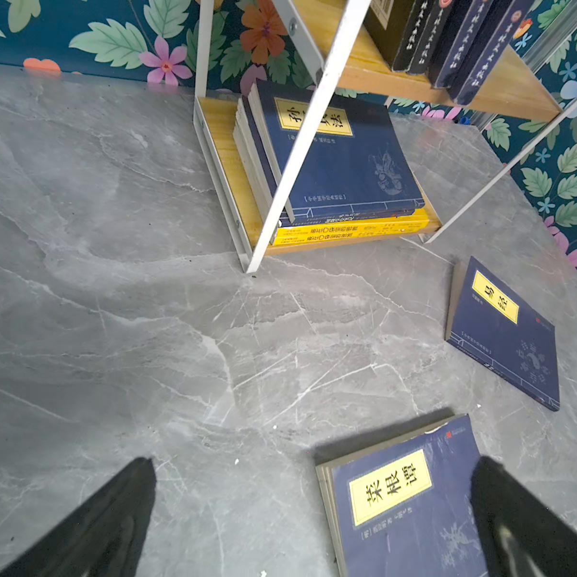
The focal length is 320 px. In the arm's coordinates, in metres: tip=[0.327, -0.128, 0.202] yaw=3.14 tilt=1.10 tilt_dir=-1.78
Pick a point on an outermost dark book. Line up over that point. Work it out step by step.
Outermost dark book: at (498, 25)
Spot straight below the gripper: (214, 506)
Error right in the image: about 0.084 m
Error up in the image: about 0.204 m
Image right, in the arm's axes = (cos(yaw), sin(yaw)) = (cos(3.14), sin(3.14)) = (-1.000, 0.002)
Image up, in the arm's axes = (-sin(yaw), cos(yaw)) = (-0.002, -1.000)
Move = error right * image right + error up * image up = 0.084 * (-1.000, 0.002) + 0.204 * (-0.002, -1.000) = (-0.084, -0.204) m
Target = tip + move = (0.327, -0.128) + (-0.084, -0.204) = (0.243, -0.332) m
Length of the move = sqrt((-0.084)^2 + (-0.204)^2) = 0.221 m
Lined up before the move (within 0.02 m)? 0.221 >= 0.02, so no
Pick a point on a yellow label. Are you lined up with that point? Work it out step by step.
Yellow label: at (396, 482)
Spot straight below the gripper: (214, 506)
Error right in the image: about 0.156 m
Error up in the image: about 0.017 m
Image right, in the arm's axes = (cos(yaw), sin(yaw)) = (cos(3.14), sin(3.14)) = (-1.000, 0.002)
Image up, in the arm's axes = (-sin(yaw), cos(yaw)) = (-0.002, -1.000)
Move = error right * image right + error up * image up = 0.156 * (-1.000, 0.002) + 0.017 * (-0.002, -1.000) = (-0.156, -0.017) m
Target = tip + move = (0.327, -0.128) + (-0.156, -0.017) = (0.171, -0.145) m
Length of the move = sqrt((-0.156)^2 + (-0.017)^2) = 0.157 m
Lined up (within 0.02 m)? 0.157 >= 0.02, so no
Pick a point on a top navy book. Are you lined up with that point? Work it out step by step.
Top navy book: at (354, 177)
Spot straight below the gripper: (214, 506)
Error right in the image: about 0.084 m
Error up in the image: about 0.269 m
Image right, in the arm's axes = (cos(yaw), sin(yaw)) = (cos(3.14), sin(3.14)) = (-1.000, 0.002)
Image up, in the arm's axes = (-sin(yaw), cos(yaw)) = (-0.002, -1.000)
Move = error right * image right + error up * image up = 0.084 * (-1.000, 0.002) + 0.269 * (-0.002, -1.000) = (-0.085, -0.269) m
Target = tip + move = (0.327, -0.128) + (-0.085, -0.269) = (0.242, -0.397) m
Length of the move = sqrt((-0.085)^2 + (-0.269)^2) = 0.282 m
Lined up (within 0.02 m)? 0.282 >= 0.02, so no
